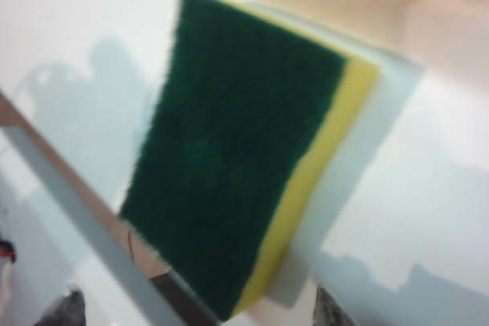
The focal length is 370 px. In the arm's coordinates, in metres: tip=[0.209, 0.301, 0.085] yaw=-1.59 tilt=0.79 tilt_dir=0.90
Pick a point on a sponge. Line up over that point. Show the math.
Sponge: pixel (239, 183)
Spot straight below the gripper: (288, 246)
Error right in the picture ≈ -0.011 m
Error up in the picture ≈ 0.022 m
Picture right, in the arm's axes = (cos(yaw), sin(yaw)) = (cos(-1.59), sin(-1.59)) = (-0.019, -1.000)
Picture up, in the arm's axes = (-sin(yaw), cos(yaw)) = (1.000, -0.019)
Move = error right · picture right + error up · picture up = -0.011 · (-0.019, -1.000) + 0.022 · (1.000, -0.019) = (0.022, 0.011) m
Goal = tip + move = (0.209, 0.301) + (0.022, 0.011) = (0.231, 0.312) m
Length of the move = √(0.022² + 0.011²) = 0.025 m
Lined up to begin with (within 0.02 m)? 0.025 ≥ 0.02, so no
